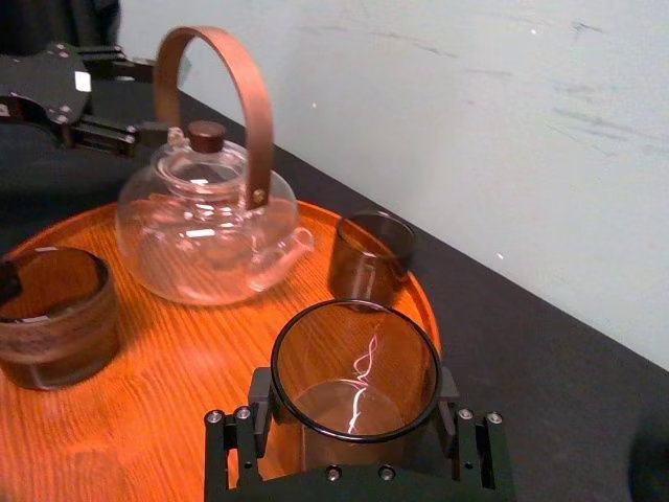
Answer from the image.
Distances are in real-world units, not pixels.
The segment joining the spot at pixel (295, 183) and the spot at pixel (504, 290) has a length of 281 millimeters.
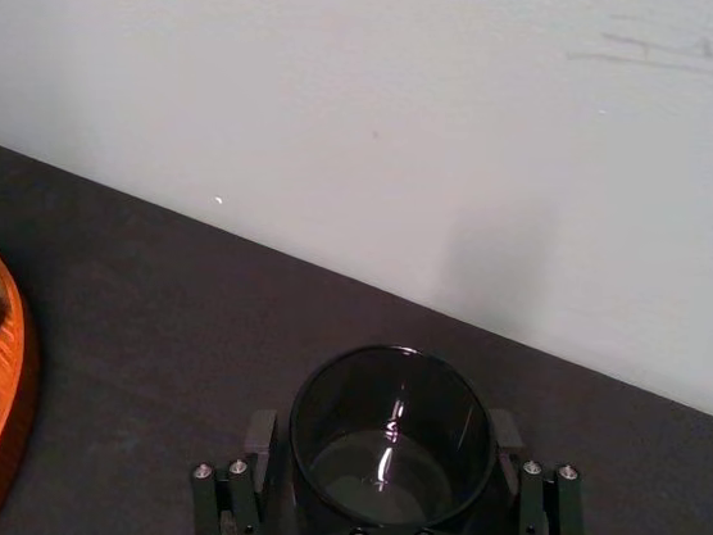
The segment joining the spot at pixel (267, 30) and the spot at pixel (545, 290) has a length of 195 millimeters.
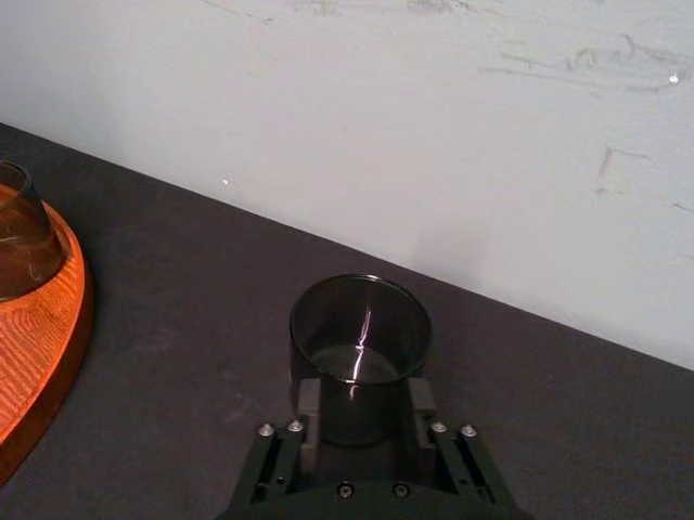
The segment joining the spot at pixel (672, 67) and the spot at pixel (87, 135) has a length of 454 millimeters.
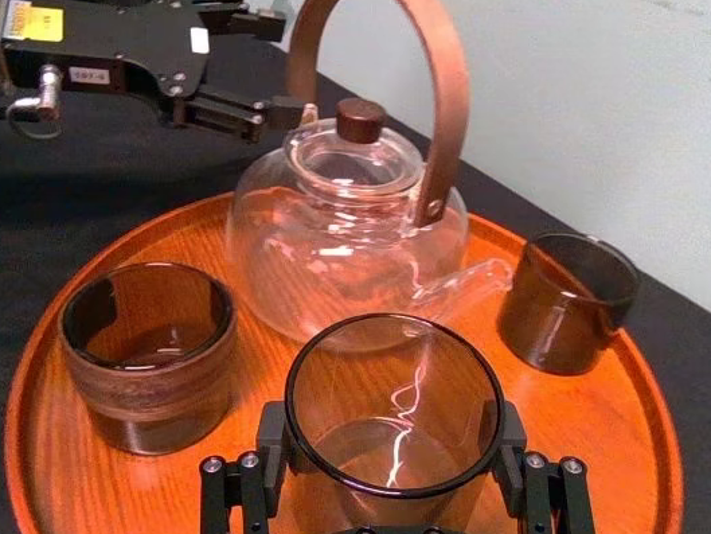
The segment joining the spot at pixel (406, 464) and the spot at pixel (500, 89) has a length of 403 millimeters.
